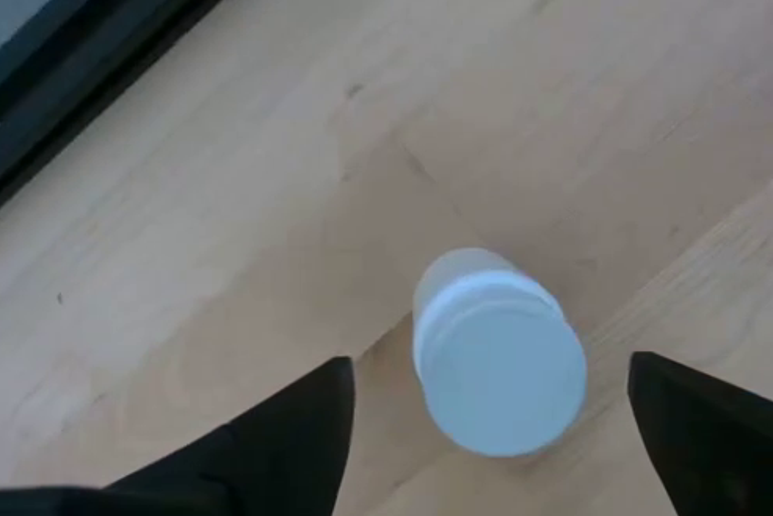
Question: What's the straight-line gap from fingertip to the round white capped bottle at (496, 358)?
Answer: 0.4 centimeters.

